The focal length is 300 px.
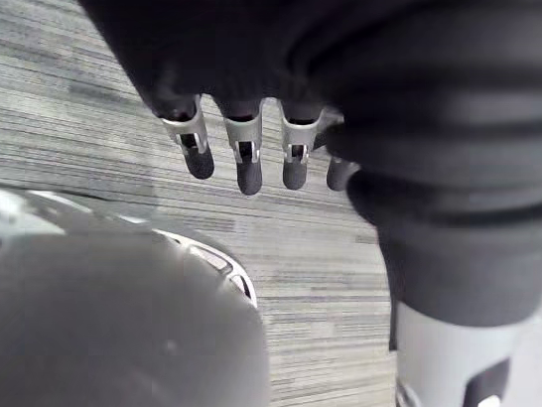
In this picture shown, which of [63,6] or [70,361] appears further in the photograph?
[63,6]

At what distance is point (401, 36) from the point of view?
5.0cm

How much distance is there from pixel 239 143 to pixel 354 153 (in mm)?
102

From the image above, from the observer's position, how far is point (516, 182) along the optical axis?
0.051m

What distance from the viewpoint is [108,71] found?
1.752 ft

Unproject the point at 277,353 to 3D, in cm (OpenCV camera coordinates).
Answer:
(1.5, 34.4, 66.7)

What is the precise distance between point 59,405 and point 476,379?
148mm

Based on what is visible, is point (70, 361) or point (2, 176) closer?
point (70, 361)

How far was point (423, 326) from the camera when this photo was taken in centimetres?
6.9

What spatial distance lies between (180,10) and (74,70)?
56.2 cm

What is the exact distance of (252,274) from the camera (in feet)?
2.094

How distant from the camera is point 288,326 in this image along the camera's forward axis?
0.677 m

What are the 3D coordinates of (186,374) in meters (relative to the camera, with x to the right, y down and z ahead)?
(-0.045, 0.091, 0.156)

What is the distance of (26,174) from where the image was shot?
490 mm

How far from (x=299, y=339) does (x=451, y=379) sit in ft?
2.233

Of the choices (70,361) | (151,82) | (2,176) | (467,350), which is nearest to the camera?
(467,350)

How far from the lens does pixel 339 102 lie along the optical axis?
2.63 inches

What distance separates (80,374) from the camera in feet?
0.421

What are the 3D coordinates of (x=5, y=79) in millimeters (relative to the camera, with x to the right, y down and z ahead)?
(-397, -184, 481)

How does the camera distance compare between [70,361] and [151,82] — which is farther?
[70,361]

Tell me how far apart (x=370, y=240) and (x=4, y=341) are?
0.740 m

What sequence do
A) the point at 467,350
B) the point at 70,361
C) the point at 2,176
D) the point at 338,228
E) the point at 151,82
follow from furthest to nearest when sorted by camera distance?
the point at 338,228
the point at 2,176
the point at 70,361
the point at 151,82
the point at 467,350

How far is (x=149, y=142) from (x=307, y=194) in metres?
0.340
